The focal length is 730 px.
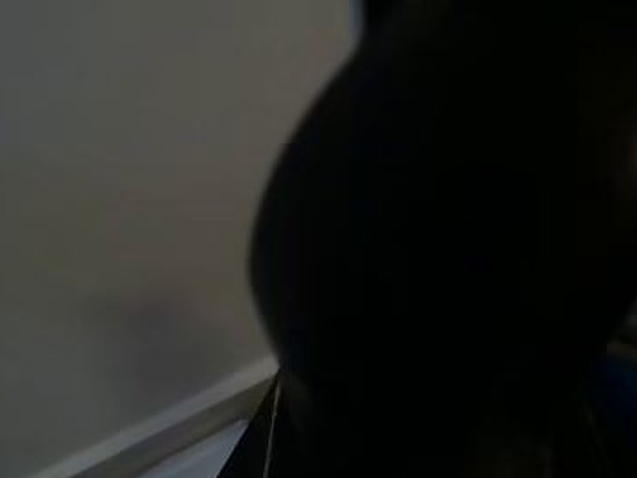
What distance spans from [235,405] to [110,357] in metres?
0.163

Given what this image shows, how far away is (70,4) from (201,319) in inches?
11.58

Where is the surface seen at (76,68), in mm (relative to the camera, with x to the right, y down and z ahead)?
(-122, -86, 361)

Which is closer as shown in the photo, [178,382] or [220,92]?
[220,92]

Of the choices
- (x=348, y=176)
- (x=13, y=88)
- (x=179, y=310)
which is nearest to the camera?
(x=348, y=176)

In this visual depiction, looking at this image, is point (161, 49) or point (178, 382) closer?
point (161, 49)

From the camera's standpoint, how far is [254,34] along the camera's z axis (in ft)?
1.281

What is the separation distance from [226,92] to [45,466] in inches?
15.98

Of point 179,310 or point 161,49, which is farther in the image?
point 179,310

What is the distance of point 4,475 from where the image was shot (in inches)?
24.32

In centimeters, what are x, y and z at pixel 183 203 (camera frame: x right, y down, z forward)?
(-8.8, -2.4, 46.4)

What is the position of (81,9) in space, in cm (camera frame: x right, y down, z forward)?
(-11.2, -10.8, 33.8)

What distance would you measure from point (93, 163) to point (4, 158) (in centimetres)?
4.7

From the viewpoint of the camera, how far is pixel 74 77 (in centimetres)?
36.4

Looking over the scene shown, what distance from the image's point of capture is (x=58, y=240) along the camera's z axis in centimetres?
44.2

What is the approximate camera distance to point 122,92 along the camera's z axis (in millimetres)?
382

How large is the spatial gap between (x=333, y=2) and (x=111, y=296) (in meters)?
0.251

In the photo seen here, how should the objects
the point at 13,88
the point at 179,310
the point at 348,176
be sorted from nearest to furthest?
the point at 348,176 → the point at 13,88 → the point at 179,310

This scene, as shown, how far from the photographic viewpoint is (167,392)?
633 millimetres

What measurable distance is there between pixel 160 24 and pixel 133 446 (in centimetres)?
42.5

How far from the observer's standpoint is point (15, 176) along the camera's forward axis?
0.394 meters

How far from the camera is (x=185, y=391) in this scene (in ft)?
2.111

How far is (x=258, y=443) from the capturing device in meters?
0.078
